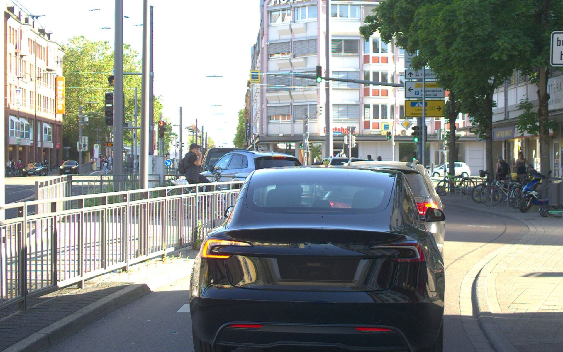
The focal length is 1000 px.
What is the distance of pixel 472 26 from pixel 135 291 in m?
19.3

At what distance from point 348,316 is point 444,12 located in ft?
80.6

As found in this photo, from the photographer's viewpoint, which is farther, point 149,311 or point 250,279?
point 149,311

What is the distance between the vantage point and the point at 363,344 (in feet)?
21.5

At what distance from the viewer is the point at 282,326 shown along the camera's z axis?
659cm

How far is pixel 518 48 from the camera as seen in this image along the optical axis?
27.2 m

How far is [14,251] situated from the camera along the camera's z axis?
8.53 meters

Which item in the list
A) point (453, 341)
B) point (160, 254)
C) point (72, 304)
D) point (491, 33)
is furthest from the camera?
point (491, 33)

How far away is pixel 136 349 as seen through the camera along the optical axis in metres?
8.02

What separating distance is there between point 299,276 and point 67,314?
124 inches

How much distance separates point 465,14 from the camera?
2825 centimetres

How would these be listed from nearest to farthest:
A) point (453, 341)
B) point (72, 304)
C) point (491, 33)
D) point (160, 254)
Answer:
point (453, 341), point (72, 304), point (160, 254), point (491, 33)

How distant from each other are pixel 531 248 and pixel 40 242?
32.7ft

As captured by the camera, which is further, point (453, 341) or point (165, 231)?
point (165, 231)

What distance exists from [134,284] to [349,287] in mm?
4880

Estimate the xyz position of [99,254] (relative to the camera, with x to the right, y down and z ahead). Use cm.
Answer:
(-190, 86, 1063)

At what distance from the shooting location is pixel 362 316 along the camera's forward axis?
6555 mm

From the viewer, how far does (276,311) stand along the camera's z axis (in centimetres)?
660

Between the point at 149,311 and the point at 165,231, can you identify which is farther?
the point at 165,231

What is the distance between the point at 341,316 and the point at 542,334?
9.31 feet

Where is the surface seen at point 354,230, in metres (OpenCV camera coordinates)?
(0.50, 0.38, 6.64)

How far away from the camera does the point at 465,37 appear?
1136 inches

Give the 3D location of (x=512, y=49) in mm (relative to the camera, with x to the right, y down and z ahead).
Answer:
(6352, -3336, 27451)
